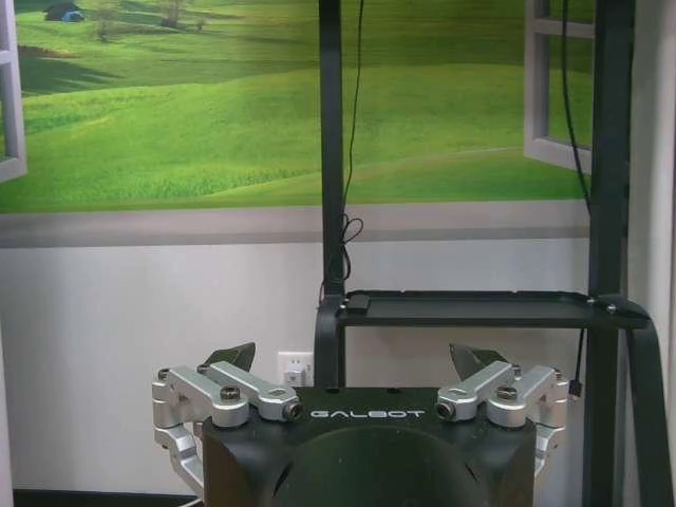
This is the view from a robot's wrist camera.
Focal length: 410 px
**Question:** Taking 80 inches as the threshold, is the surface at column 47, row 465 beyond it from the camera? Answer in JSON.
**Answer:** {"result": false}

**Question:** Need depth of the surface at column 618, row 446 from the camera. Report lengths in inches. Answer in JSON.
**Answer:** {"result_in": 31.6}

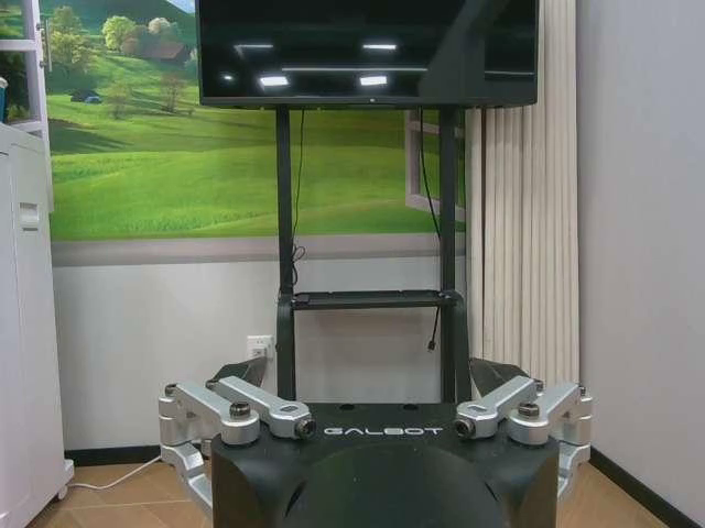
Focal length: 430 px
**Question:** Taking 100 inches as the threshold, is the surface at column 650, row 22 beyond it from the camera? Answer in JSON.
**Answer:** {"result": false}

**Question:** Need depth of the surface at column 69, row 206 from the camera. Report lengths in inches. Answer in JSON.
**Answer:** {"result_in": 54.3}

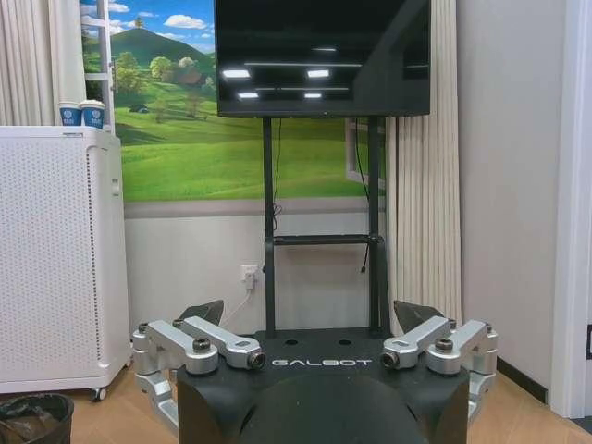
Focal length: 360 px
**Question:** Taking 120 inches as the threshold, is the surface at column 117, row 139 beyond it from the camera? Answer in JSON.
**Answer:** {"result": false}

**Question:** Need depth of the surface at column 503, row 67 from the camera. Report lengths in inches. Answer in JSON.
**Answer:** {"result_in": 58.9}

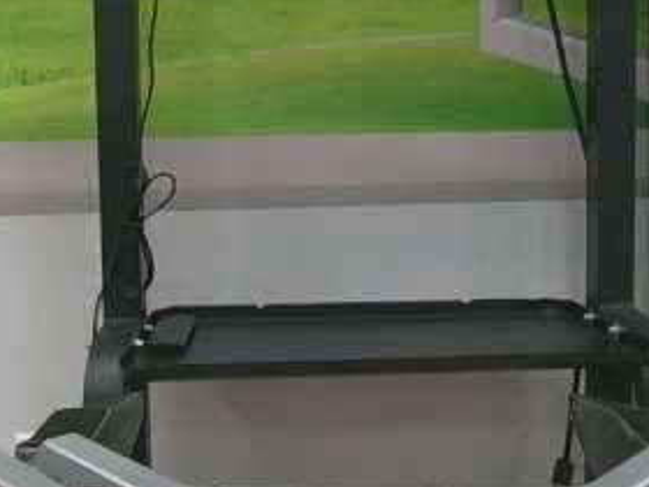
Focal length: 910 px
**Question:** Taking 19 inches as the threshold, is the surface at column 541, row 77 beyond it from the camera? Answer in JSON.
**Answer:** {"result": true}

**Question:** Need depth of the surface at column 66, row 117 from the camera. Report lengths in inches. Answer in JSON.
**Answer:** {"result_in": 40.2}

